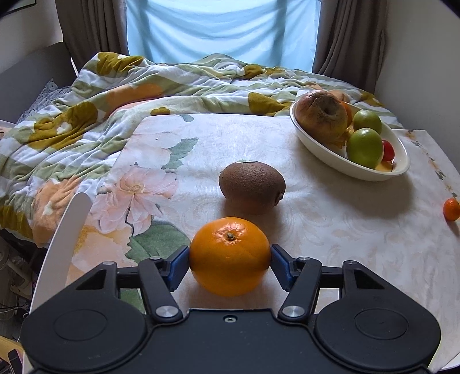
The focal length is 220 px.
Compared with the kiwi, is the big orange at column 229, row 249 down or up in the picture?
Down.
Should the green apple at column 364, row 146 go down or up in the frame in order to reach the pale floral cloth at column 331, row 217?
Down.
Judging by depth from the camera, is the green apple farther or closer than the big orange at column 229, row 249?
Farther.
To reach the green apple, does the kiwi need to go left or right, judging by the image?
Right.
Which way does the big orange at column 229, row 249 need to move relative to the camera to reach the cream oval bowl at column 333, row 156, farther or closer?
Farther.
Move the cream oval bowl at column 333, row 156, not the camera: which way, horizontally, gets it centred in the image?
Left.
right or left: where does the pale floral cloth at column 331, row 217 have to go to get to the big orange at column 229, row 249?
Left.
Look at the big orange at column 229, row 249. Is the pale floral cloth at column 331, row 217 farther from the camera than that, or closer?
Farther.
